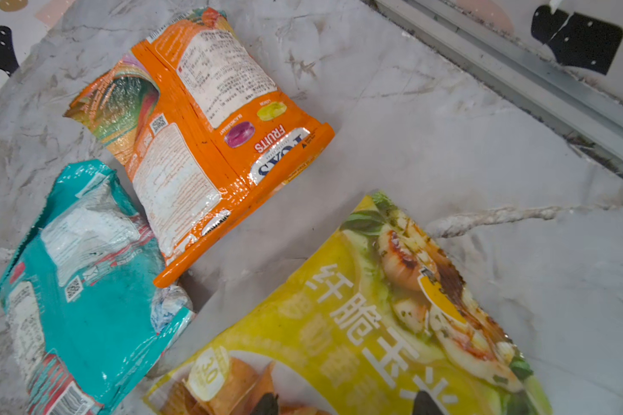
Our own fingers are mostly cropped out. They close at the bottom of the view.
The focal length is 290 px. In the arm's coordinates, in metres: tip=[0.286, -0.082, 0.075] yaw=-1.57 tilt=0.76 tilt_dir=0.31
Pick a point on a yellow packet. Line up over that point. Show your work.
Yellow packet: pixel (363, 336)
Spot straight below the gripper: (355, 400)
Gap right in the picture ≈ 0.003 m
Gap up in the picture ≈ 0.021 m
Picture right, in the arm's axes = (cos(yaw), sin(yaw)) = (cos(-1.57), sin(-1.57)) = (0.001, -1.000)
Picture up, in the arm's axes = (-sin(yaw), cos(yaw)) = (1.000, 0.001)
Move = gap right × picture right + gap up × picture up = 0.003 × (0.001, -1.000) + 0.021 × (1.000, 0.001) = (0.021, -0.003) m
Goal = tip + move = (0.286, -0.082) + (0.021, -0.003) = (0.307, -0.085) m
Length of the move = √(0.021² + (-0.003)²) = 0.021 m
Lined up to begin with (within 0.02 m)? 0.021 ≥ 0.02, so no
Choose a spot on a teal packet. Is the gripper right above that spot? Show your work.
Teal packet: pixel (88, 309)
Spot straight below the gripper: (355, 400)
Gap right in the picture ≈ -0.172 m
Gap up in the picture ≈ 0.032 m
Picture right, in the arm's axes = (cos(yaw), sin(yaw)) = (cos(-1.57), sin(-1.57)) = (0.001, -1.000)
Picture up, in the arm's axes = (-sin(yaw), cos(yaw)) = (1.000, 0.001)
Move = gap right × picture right + gap up × picture up = -0.172 × (0.001, -1.000) + 0.032 × (1.000, 0.001) = (0.032, 0.172) m
Goal = tip + move = (0.286, -0.082) + (0.032, 0.172) = (0.318, 0.090) m
Length of the move = √(0.032² + 0.172²) = 0.175 m
Lined up (within 0.02 m)? 0.175 ≥ 0.02, so no
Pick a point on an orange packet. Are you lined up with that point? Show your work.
Orange packet: pixel (199, 136)
Spot straight below the gripper: (355, 400)
Gap right in the picture ≈ -0.095 m
Gap up in the picture ≈ 0.124 m
Picture right, in the arm's axes = (cos(yaw), sin(yaw)) = (cos(-1.57), sin(-1.57)) = (0.001, -1.000)
Picture up, in the arm's axes = (-sin(yaw), cos(yaw)) = (1.000, 0.001)
Move = gap right × picture right + gap up × picture up = -0.095 × (0.001, -1.000) + 0.124 × (1.000, 0.001) = (0.124, 0.095) m
Goal = tip + move = (0.286, -0.082) + (0.124, 0.095) = (0.410, 0.013) m
Length of the move = √(0.124² + 0.095²) = 0.156 m
Lined up (within 0.02 m)? 0.156 ≥ 0.02, so no
